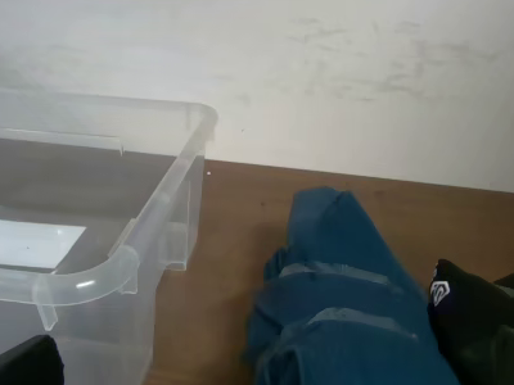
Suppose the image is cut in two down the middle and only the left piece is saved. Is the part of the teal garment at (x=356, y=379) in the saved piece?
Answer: no
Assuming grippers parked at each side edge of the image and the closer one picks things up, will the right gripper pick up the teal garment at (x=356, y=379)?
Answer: yes
